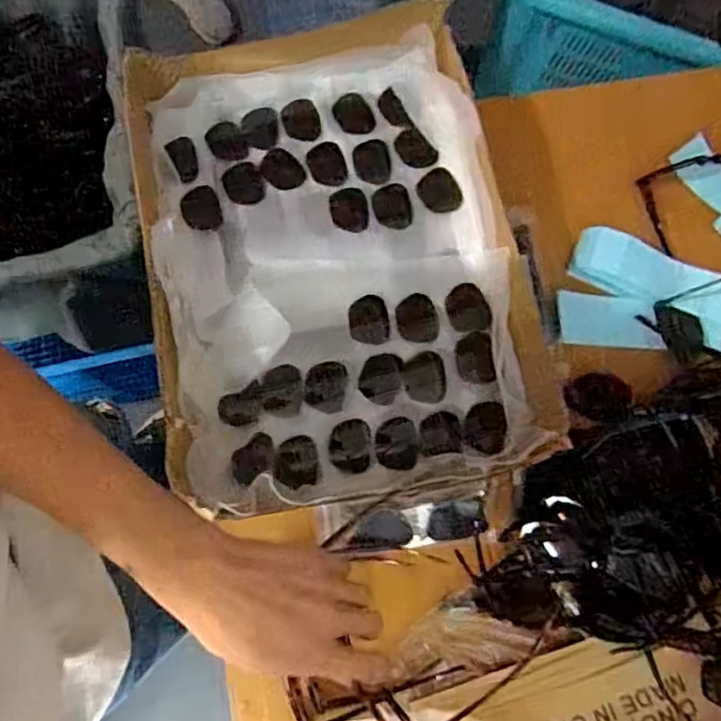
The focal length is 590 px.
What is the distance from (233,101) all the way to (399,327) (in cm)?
28.1

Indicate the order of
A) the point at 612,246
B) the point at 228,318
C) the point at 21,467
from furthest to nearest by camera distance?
the point at 612,246, the point at 228,318, the point at 21,467

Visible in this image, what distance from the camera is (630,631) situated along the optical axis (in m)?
0.53

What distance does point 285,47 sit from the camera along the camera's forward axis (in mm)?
563

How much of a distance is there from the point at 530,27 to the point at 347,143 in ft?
1.33

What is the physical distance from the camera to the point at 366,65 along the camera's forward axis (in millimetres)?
592

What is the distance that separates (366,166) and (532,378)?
0.869 ft

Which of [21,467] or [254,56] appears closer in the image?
[21,467]

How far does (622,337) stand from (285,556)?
435 millimetres

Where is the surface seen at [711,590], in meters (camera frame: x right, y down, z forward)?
(0.285, 0.188, 0.513)

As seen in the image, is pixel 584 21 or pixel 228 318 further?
pixel 584 21

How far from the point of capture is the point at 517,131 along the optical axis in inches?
27.50

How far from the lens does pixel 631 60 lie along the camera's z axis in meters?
0.82

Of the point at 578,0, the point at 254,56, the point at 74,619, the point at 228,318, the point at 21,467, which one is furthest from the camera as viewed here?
the point at 578,0

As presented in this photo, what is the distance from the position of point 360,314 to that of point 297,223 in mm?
110

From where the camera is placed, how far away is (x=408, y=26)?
1.859 ft

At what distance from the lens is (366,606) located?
40.4 cm

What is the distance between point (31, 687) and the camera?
31.7cm

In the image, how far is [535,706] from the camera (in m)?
0.55

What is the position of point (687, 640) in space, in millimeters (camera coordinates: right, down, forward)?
(273, 235, 525)

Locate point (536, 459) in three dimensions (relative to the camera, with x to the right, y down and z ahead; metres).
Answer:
(0.144, 0.081, 0.504)

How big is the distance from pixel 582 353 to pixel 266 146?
387mm

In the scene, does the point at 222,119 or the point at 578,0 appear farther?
the point at 578,0
